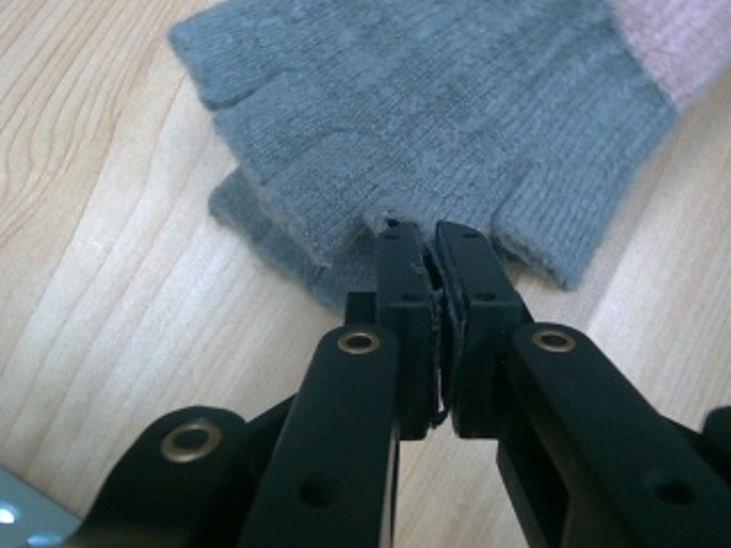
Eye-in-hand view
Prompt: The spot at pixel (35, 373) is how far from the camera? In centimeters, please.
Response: 15.7 centimeters.

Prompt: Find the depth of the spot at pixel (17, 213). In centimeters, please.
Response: 17.0 centimeters.

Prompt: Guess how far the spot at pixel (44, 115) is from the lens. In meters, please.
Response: 0.179 meters.

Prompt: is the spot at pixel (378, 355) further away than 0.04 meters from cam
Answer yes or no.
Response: Yes.

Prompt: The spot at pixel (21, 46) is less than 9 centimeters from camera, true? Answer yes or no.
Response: No.

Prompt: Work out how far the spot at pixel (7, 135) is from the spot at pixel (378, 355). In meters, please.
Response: 0.174 meters.

